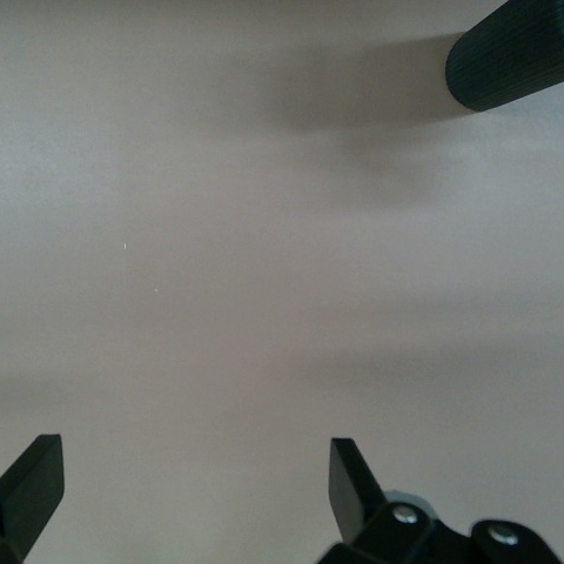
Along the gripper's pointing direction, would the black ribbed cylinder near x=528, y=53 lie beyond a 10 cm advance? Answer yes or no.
Yes
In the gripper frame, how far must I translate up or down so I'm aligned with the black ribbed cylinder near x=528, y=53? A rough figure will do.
Up 24 cm
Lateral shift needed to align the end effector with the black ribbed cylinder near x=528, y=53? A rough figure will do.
Right 28 cm
